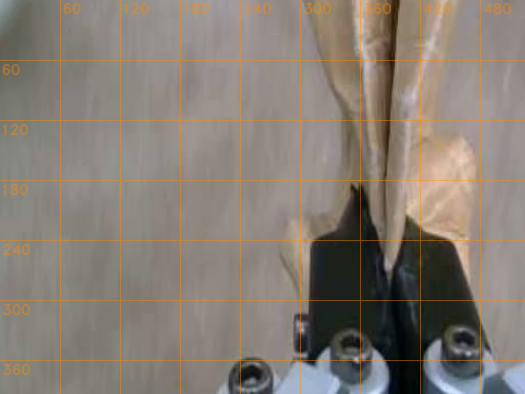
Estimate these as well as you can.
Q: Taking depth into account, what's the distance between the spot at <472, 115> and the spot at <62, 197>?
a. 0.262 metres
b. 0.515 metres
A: b
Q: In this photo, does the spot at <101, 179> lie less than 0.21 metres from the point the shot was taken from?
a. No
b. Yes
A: a
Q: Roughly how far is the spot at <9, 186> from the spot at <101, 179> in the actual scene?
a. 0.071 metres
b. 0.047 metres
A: a
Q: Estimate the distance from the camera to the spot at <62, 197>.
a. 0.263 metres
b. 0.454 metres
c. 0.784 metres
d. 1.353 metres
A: b
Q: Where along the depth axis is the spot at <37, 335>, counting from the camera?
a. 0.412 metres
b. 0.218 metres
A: a
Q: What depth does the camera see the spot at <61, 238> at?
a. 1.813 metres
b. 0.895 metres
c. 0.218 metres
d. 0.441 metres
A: d
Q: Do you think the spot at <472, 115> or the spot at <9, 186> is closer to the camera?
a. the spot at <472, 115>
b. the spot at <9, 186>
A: b
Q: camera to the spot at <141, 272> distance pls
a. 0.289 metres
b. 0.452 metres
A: b
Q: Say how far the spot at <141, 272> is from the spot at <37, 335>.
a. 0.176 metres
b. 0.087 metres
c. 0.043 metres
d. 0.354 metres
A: b
